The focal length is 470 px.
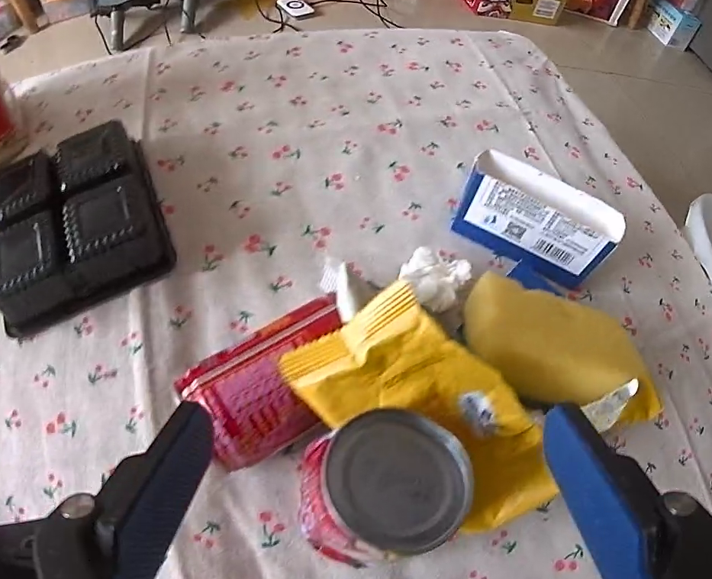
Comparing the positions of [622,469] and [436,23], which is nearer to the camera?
[622,469]

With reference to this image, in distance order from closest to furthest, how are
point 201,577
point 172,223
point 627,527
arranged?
point 627,527 → point 201,577 → point 172,223

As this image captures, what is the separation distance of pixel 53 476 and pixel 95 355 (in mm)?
68

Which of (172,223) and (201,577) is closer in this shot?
(201,577)

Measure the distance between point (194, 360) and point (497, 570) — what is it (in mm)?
185

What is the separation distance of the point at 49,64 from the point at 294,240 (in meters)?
0.977

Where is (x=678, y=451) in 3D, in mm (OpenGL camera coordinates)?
(199, -102, -229)

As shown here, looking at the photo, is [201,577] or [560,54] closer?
[201,577]

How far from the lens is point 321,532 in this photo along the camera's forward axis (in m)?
0.150

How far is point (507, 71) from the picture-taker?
0.384 meters

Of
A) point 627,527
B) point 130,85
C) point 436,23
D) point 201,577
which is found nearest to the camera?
point 627,527

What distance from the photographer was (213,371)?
0.182 metres

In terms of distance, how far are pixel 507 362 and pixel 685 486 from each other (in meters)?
0.173

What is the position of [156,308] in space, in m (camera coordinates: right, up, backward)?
(-0.107, -0.011, -0.236)

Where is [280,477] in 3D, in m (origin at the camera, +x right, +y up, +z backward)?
(-0.036, -0.089, -0.208)

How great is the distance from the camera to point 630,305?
0.911ft

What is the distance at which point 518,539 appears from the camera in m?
0.202

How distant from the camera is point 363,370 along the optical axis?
0.165 meters

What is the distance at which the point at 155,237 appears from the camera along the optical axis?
0.228 metres

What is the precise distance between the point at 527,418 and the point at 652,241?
0.802 ft

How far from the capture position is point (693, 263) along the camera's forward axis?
0.315 metres

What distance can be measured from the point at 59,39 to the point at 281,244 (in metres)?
1.066

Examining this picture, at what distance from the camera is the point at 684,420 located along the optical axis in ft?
0.786
